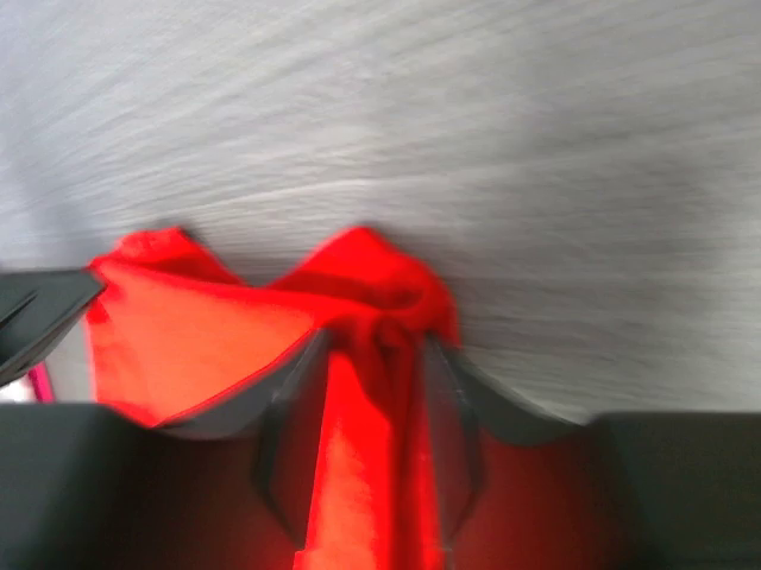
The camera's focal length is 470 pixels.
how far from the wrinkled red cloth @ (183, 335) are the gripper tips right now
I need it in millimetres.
About 121 millimetres
